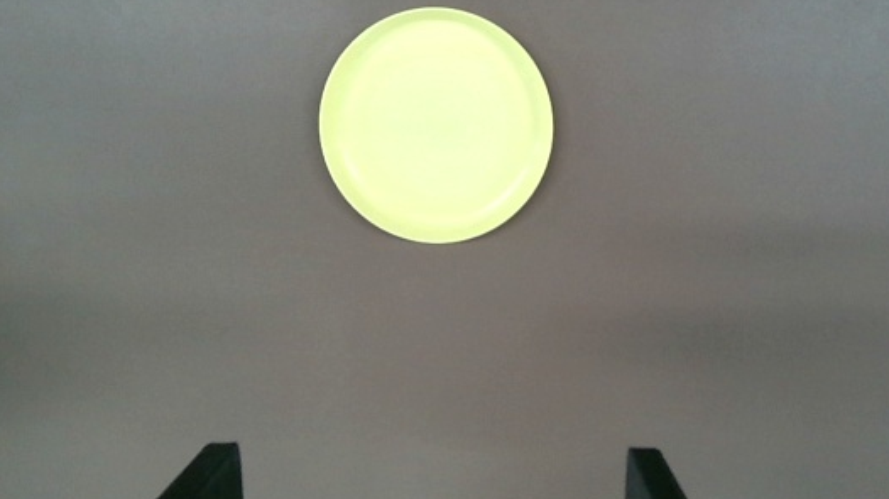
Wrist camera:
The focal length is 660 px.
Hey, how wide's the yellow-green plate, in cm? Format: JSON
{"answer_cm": 18.3}
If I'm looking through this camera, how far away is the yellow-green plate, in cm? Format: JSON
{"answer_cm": 52.3}
